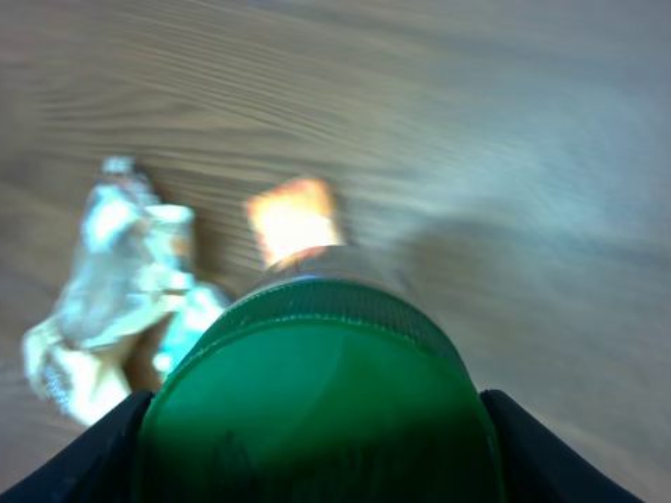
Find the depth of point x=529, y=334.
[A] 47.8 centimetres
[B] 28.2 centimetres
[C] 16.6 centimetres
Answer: [B] 28.2 centimetres
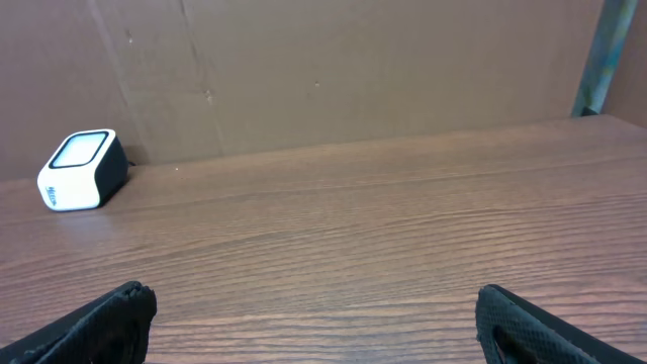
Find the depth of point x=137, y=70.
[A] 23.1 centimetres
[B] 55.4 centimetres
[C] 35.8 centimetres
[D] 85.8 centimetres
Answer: [B] 55.4 centimetres
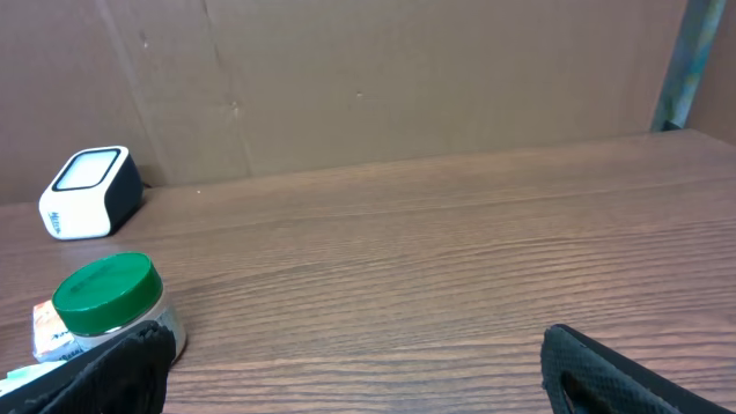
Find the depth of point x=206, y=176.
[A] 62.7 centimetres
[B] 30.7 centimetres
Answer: [A] 62.7 centimetres
